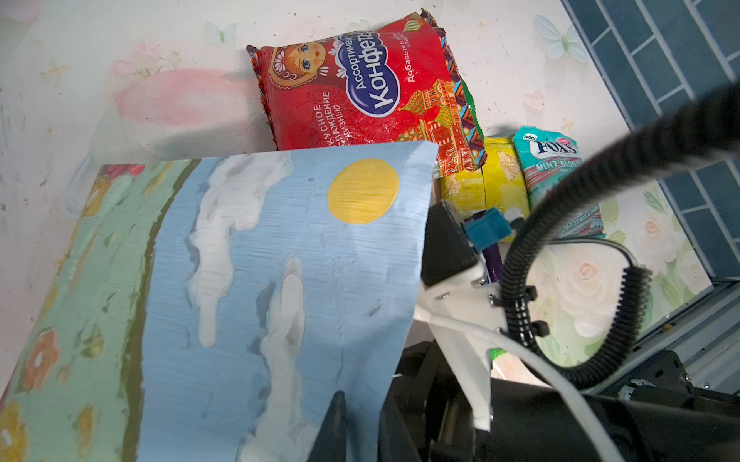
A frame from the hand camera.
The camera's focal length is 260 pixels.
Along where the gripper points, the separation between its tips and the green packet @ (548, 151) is 0.316 m.
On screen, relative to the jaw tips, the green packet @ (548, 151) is higher.
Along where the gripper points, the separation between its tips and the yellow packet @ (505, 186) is 0.278 m.
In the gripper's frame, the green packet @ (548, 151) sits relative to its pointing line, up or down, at 0.037 m up.
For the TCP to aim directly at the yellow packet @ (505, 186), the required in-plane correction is 0.191 m right and 0.000 m up.
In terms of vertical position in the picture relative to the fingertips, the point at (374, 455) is further down.
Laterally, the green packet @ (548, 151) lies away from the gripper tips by 0.262 m right.
